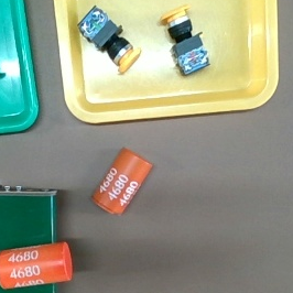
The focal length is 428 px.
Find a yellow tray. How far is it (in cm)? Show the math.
Pixel: (159, 96)
Edges: (57, 27), (276, 23)
Apparent span = sqrt((276 - 57)^2 + (27 - 23)^2) = 219 px
Actual span ≈ 26.6 cm
Distance = focal length * actual span / apparent span = 428 * 26.6 / 219 = 52.0 cm
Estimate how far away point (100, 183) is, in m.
0.56
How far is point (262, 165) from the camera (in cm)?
56.1
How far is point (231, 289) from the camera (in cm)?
59.3
